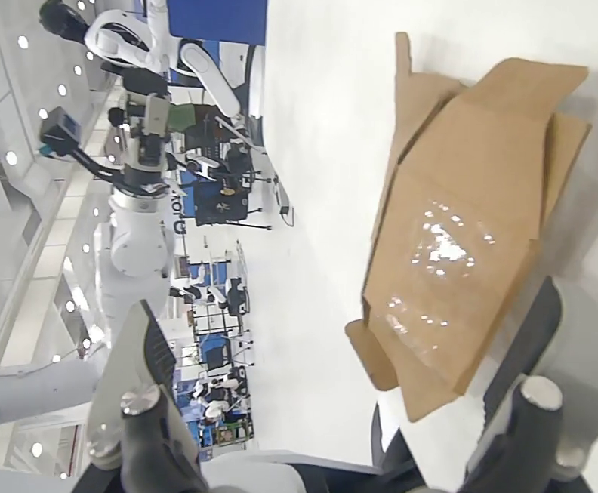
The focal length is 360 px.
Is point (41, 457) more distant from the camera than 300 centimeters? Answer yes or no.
yes
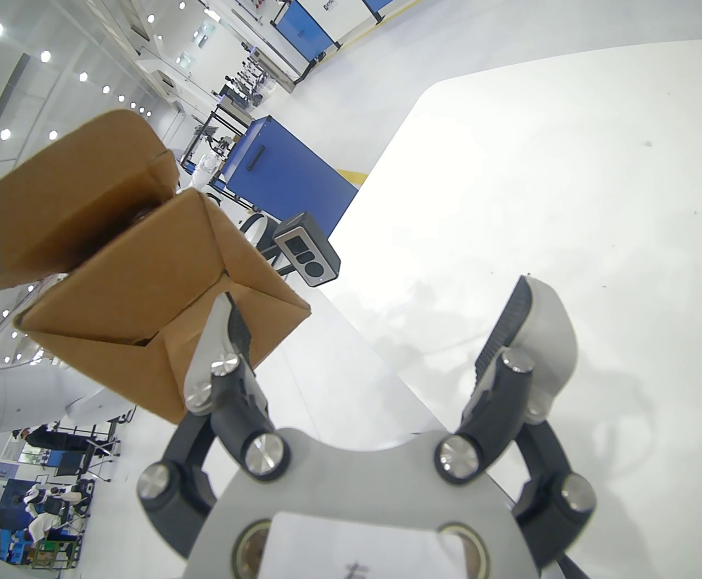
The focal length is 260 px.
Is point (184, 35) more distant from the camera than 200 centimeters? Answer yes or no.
yes
